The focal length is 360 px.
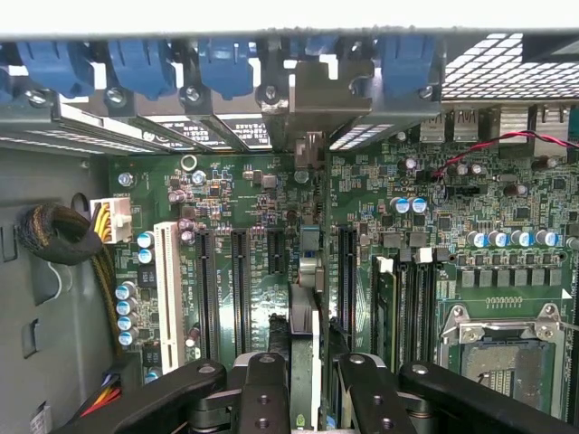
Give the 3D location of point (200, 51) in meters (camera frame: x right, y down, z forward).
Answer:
(-0.020, -0.039, 0.080)

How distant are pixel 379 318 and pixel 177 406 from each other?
0.458 ft

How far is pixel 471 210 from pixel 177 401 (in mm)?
188

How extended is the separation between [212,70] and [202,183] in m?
0.126

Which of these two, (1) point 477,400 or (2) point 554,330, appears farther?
(2) point 554,330

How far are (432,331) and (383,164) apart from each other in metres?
0.104

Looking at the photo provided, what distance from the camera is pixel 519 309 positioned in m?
0.213

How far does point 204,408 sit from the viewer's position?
90mm

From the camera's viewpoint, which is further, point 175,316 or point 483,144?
point 175,316

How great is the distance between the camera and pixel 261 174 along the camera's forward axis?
0.665 feet

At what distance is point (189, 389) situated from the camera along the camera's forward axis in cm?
8.9

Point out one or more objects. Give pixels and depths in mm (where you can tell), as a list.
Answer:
- blue clips (226, 67): 81 mm
- computer case (54, 298): 166 mm
- silver square socket (502, 348): 213 mm
- green board (253, 209): 206 mm
- yellow wires (108, 221)

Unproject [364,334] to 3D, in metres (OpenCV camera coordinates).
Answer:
(0.045, 0.068, 0.212)

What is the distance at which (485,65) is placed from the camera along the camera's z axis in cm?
11.6

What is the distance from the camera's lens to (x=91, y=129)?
4.54 inches

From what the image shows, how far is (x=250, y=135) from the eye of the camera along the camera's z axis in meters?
0.151

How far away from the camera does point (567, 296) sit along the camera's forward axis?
0.698 feet

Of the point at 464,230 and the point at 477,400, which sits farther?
the point at 464,230
